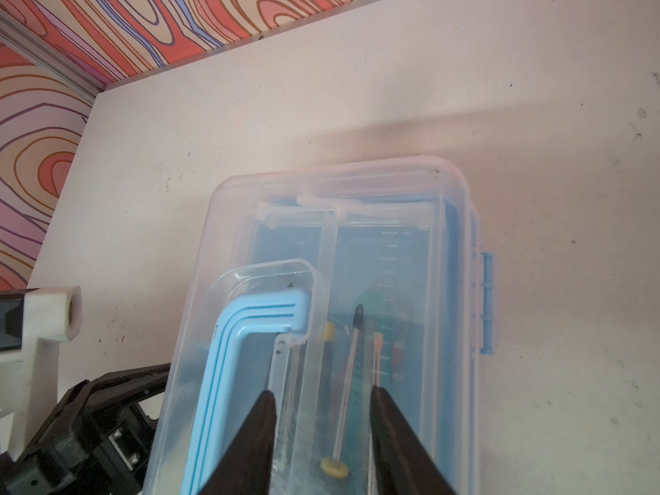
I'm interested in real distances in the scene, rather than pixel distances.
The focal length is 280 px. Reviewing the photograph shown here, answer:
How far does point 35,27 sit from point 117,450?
2.327 ft

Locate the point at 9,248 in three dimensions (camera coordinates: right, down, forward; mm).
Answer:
(-601, 2, 492)

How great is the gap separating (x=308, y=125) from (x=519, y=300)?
0.257 m

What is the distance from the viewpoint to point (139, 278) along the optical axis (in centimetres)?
36.1

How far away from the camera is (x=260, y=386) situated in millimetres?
136

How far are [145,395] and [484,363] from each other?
0.236 m

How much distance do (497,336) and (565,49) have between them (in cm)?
22.5

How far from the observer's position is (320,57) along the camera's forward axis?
13.35 inches

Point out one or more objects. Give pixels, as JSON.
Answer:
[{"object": "blue handle", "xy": [234, 364]}]

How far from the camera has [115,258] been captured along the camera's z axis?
39.2 cm

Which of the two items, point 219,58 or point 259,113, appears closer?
point 259,113

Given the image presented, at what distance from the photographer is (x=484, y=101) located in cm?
24.8

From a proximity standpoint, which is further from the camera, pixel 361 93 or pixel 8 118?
pixel 8 118

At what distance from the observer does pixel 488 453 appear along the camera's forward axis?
0.186 m

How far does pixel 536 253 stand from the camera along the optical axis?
0.674ft

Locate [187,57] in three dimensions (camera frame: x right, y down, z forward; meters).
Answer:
(-0.256, -0.318, 0.483)

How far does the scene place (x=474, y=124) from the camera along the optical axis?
246mm

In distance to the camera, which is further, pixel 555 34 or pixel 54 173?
pixel 54 173
